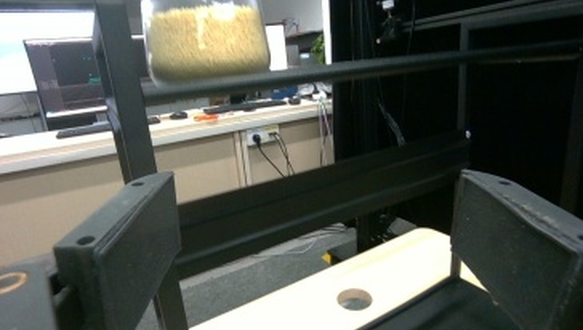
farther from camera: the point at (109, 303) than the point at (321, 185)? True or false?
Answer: false
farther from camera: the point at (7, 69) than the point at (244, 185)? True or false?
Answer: true
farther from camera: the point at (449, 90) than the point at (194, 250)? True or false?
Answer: true
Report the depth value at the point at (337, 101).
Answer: 1407 mm
